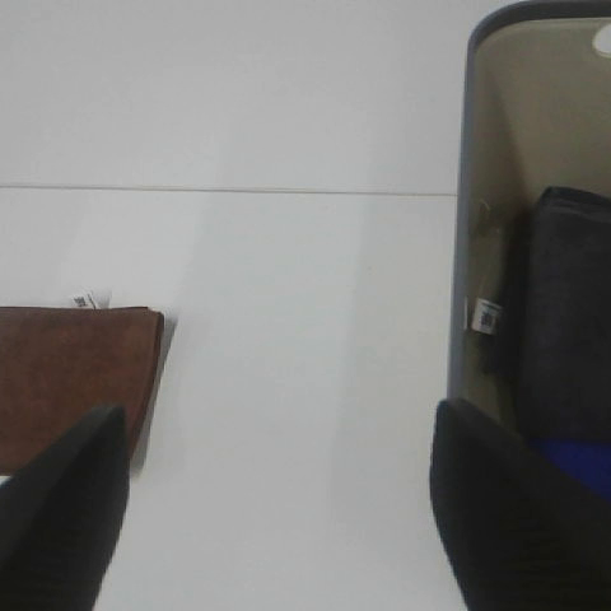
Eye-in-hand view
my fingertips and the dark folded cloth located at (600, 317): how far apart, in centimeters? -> Close to 41 cm.
